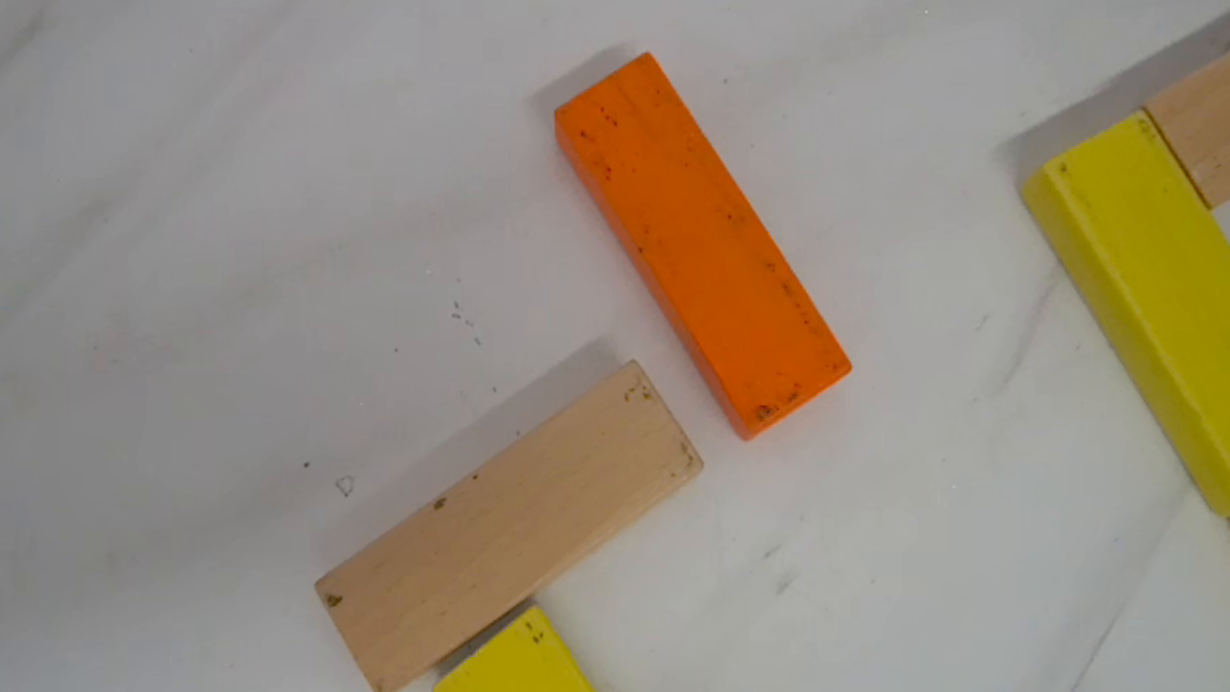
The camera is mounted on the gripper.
For the orange block at x=697, y=243, the width is 3 cm.
The physical width of the beige block at x=507, y=530 comes out to 3 cm.
Measured along its longest side, the orange block at x=697, y=243 is about 9 cm.
Physically, the beige block at x=507, y=530 is about 9 cm in length.
In camera coordinates, the orange block at x=697, y=243 has a depth of 22 cm.
The distance separating the beige block at x=507, y=530 and the orange block at x=697, y=243 is roughly 8 cm.
